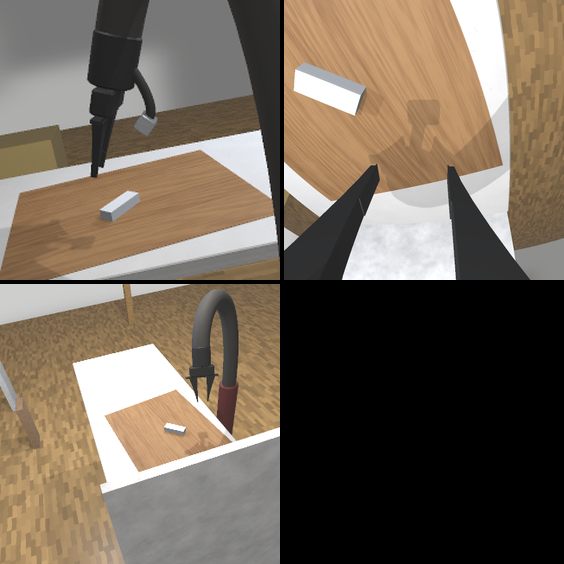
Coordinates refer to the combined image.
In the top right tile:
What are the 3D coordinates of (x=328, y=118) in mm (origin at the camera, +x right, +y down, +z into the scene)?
(-130, -29, 246)

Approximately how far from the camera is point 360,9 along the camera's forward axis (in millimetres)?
152

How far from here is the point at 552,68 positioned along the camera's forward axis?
3.029 feet

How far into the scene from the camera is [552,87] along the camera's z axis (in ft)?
3.299

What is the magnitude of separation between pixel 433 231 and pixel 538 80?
3.292 ft

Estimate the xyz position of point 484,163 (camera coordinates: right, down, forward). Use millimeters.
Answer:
(92, 36, 287)

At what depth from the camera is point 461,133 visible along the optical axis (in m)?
0.249

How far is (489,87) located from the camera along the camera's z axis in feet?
0.663

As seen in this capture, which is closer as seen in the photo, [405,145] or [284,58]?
[284,58]

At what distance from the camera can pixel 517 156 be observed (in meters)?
1.441

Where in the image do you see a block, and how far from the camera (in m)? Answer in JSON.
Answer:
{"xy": [328, 88], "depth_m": 0.191}

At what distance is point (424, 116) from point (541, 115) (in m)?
1.227

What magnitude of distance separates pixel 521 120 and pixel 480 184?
1.055m

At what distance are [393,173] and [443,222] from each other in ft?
1.126

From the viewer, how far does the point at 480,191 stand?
343 millimetres

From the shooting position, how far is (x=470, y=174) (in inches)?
12.15
